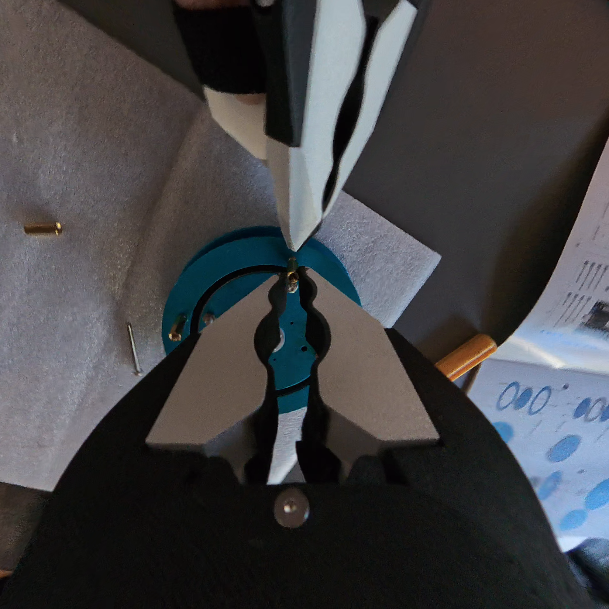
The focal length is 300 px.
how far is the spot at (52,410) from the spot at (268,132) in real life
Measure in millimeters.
The spot at (268,132) and the spot at (52,410) sit about 232mm from each other.
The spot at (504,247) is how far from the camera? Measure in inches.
From the lens, the spot at (504,247) is about 8.4in away.
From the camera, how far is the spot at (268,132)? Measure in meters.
The spot at (268,132) has a depth from the camera of 0.101m.
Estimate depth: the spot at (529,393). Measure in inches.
Measured from the camera, the spot at (529,393) is 10.7in away.
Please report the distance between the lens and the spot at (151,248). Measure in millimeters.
From the lens, the spot at (151,248) is about 172mm away.
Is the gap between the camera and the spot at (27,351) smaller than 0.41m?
Yes.
